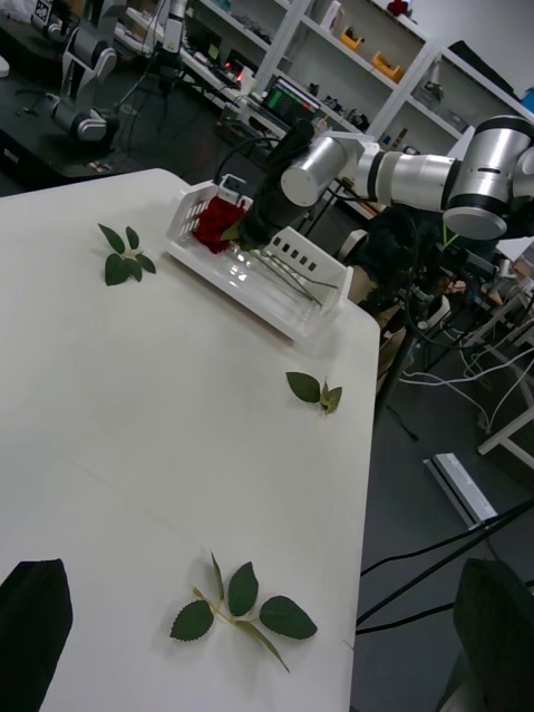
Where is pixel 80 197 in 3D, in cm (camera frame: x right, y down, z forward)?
(-35.5, -30.3, 82.8)

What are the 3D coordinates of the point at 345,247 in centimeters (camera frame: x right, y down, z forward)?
(37.7, -52.4, 211.8)

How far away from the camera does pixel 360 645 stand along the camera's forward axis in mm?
1407

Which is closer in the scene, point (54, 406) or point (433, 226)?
point (54, 406)

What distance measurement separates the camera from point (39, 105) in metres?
2.535

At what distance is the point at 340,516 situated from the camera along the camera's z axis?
0.590m

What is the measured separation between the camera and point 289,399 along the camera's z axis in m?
0.720

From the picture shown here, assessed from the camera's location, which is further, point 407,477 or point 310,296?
point 407,477

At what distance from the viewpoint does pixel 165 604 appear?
0.390 meters

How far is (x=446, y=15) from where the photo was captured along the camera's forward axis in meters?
4.699

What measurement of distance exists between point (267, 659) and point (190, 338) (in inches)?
17.49

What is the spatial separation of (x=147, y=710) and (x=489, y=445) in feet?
9.256

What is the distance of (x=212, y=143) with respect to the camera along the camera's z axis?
14.529 feet

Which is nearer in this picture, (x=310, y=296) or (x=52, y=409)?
(x=52, y=409)

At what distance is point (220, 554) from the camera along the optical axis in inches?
17.89

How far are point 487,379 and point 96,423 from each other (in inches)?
155.45

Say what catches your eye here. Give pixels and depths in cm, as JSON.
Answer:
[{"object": "red bloom", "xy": [214, 221], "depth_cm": 90.6}]

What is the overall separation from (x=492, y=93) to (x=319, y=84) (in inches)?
78.31
